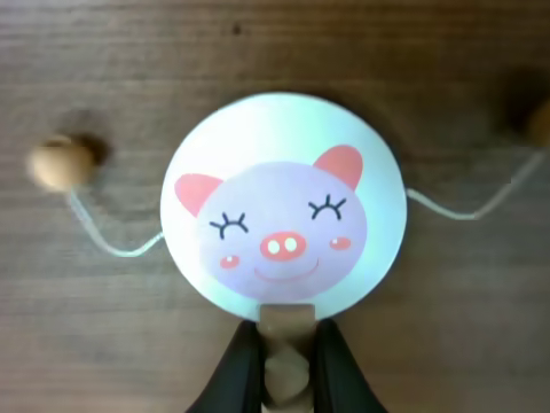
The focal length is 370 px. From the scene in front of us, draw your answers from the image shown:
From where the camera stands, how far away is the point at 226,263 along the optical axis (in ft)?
0.268

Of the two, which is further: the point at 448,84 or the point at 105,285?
the point at 105,285

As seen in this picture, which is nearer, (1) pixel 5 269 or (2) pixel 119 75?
(2) pixel 119 75

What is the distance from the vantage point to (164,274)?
0.325ft

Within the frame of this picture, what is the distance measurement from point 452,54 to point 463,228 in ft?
0.141

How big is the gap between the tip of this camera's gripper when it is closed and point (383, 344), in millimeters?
34

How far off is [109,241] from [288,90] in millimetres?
58

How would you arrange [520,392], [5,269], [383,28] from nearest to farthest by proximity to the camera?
1. [383,28]
2. [5,269]
3. [520,392]

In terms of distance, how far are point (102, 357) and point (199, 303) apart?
0.121 ft

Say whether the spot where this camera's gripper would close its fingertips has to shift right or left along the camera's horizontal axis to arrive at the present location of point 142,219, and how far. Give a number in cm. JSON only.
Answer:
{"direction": "left", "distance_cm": 3.6}

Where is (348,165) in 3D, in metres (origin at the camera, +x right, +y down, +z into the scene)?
(0.015, -0.008, 0.075)

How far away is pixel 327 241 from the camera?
0.079 m

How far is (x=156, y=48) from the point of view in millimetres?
75

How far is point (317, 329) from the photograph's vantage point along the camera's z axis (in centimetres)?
8.5

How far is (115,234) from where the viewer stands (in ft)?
0.308

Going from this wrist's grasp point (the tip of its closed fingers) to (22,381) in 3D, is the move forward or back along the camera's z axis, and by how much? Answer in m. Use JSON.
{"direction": "forward", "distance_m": 0.022}

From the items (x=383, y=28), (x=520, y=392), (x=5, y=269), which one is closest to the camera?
(x=383, y=28)

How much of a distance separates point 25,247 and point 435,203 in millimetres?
103

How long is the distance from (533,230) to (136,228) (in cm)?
10.1

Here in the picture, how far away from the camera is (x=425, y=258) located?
9.7cm

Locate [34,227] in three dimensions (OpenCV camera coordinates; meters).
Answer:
(-0.059, 0.005, 0.093)

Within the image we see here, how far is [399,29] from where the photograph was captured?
73mm

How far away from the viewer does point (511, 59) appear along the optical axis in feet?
0.247

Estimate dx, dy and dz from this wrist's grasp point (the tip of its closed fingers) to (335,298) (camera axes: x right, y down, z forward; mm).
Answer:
(10, -13, -10)

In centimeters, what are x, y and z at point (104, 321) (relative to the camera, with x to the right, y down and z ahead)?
(-4.8, 3.2, 10.6)

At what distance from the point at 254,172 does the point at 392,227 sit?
32mm

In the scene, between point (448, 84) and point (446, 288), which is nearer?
point (448, 84)
